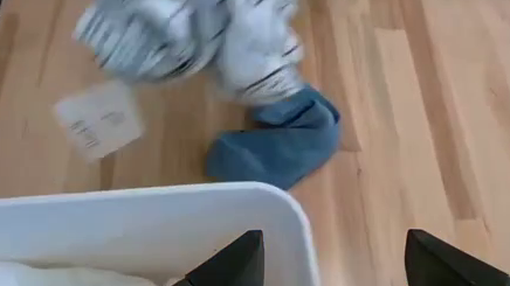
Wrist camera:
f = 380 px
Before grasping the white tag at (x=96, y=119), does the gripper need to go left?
Yes
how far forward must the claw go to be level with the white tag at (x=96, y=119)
Roughly 293 mm ahead of the tips.
